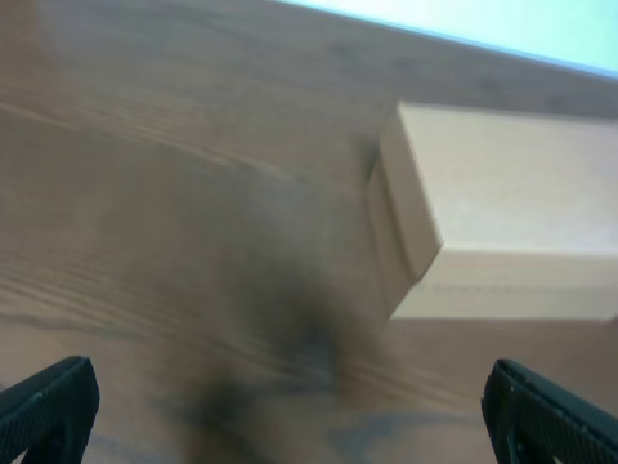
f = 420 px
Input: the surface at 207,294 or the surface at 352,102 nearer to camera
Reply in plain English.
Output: Looking at the surface at 207,294 and the surface at 352,102, the camera sits closer to the surface at 207,294.
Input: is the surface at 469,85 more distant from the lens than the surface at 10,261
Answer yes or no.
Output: yes
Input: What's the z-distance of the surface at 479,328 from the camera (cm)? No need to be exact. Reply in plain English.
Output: Seen from the camera, the surface at 479,328 lies at a depth of 33 centimeters.
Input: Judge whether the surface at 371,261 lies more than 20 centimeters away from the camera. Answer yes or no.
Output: yes
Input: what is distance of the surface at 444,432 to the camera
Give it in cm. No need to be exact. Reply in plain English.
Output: The estimated depth of the surface at 444,432 from the camera is 28 centimeters.
